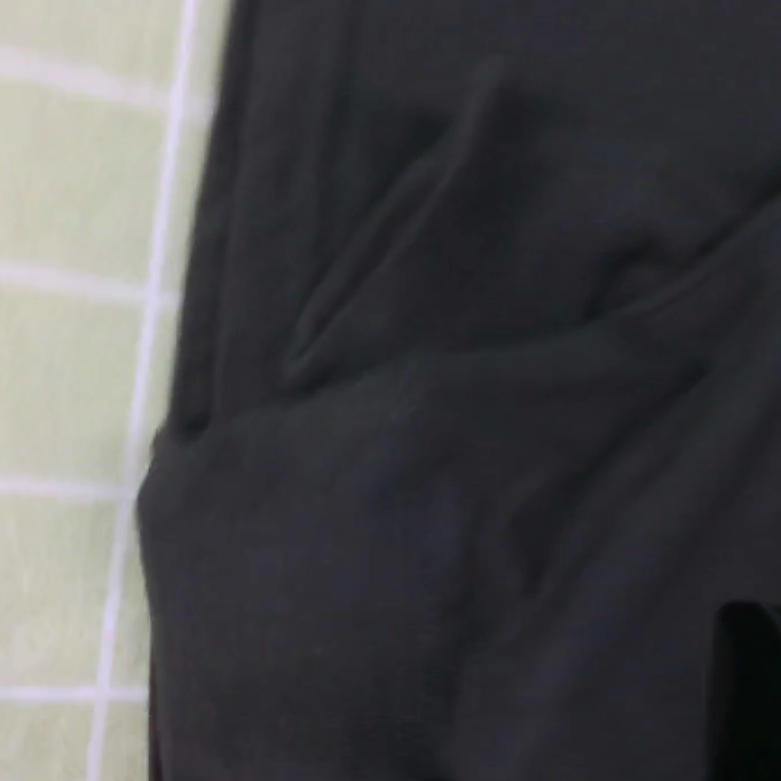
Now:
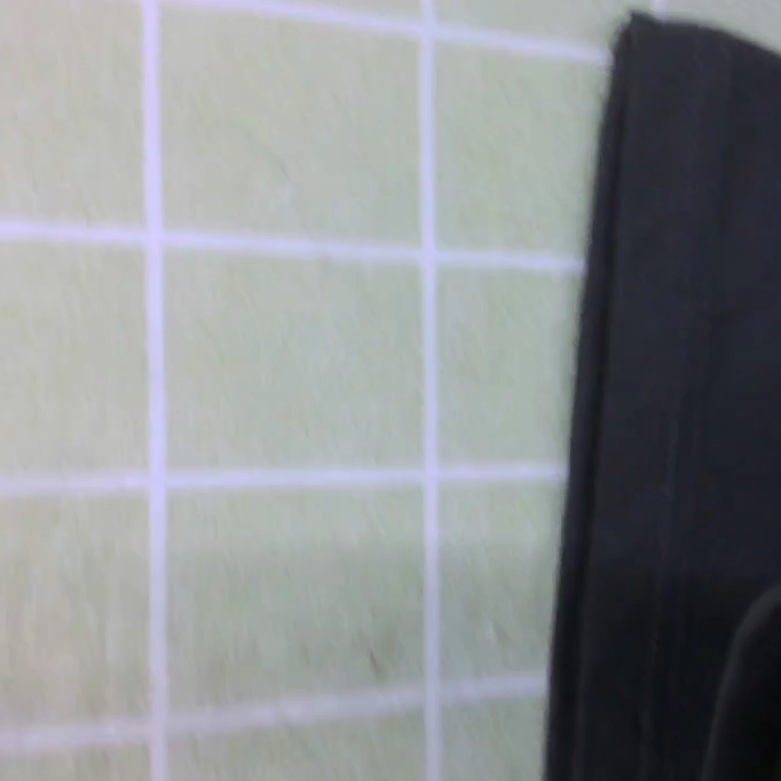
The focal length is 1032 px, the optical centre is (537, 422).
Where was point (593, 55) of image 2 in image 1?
out of view
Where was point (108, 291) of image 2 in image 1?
out of view
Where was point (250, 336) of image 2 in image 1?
out of view
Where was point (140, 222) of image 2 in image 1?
out of view
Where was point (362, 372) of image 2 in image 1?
out of view
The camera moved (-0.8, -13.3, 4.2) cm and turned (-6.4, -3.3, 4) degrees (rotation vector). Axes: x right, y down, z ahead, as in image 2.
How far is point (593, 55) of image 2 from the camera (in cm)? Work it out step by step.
In image 1: out of view, so can't triangulate
Depth ≈ 20.1 cm
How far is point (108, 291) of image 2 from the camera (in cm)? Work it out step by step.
In image 1: out of view, so can't triangulate
Depth ≈ 16.9 cm
